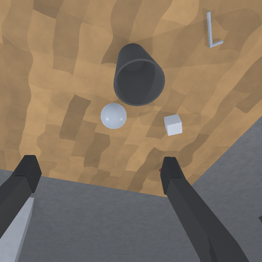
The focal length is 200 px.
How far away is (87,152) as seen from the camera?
21.04 inches

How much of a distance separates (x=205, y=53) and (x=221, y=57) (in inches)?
1.39

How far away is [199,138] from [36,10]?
18.03 inches

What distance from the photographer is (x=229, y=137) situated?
54.4 centimetres

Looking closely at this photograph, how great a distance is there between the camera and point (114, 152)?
1.785 ft

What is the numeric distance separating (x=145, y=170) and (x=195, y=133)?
0.188m

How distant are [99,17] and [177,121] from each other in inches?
10.43

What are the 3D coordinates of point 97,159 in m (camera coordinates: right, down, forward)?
(-0.095, 0.082, 0.555)

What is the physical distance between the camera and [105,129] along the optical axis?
486mm

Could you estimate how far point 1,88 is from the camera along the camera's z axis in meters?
0.388

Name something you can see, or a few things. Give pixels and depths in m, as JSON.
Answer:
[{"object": "ball", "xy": [113, 115], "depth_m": 0.399}, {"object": "cube", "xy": [173, 124], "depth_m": 0.453}, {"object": "hex key", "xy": [210, 31], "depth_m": 0.357}, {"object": "cup", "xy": [137, 76], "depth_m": 0.373}]

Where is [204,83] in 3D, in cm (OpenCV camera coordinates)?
(15.7, -10.2, 42.9)

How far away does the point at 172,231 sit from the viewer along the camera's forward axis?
2627 millimetres

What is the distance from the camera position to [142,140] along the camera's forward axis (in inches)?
20.51

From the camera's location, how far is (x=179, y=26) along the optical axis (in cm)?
35.1
